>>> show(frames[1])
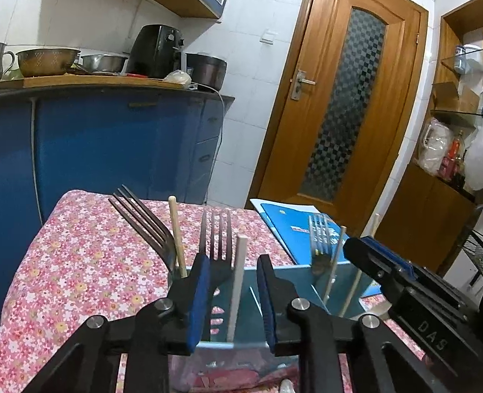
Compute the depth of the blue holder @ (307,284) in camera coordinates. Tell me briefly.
Its depth is about 196 mm.

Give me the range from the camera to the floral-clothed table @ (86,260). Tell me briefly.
Close to 242 mm.

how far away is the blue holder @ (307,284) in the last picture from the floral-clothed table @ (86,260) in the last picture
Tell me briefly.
~264 mm

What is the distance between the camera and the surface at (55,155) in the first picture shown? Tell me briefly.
Somewhere near 376 mm.

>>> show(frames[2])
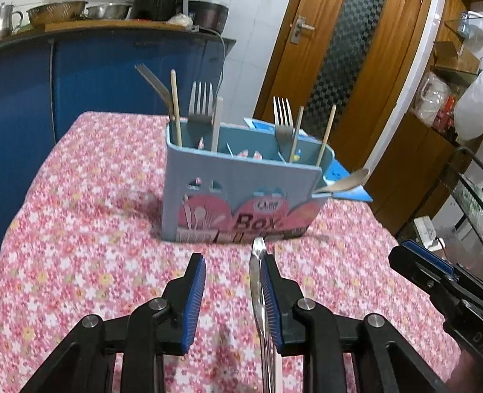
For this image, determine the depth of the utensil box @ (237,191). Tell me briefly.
That's 210 mm.

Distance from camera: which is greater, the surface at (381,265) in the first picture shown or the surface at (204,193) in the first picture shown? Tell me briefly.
It would be the surface at (204,193) in the first picture shown.

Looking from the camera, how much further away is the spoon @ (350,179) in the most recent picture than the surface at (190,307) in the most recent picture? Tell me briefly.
Just about 169 mm.

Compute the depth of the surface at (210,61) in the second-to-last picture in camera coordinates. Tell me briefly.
Close to 1124 mm.

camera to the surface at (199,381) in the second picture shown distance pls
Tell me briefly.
Its depth is about 133 mm.

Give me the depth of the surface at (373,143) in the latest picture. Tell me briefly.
Roughly 1410 mm.

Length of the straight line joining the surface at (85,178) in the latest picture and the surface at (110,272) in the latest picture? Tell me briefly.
It comes to 153 mm.

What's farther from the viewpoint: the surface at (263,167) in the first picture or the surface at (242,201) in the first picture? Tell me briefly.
I think the surface at (242,201) in the first picture.

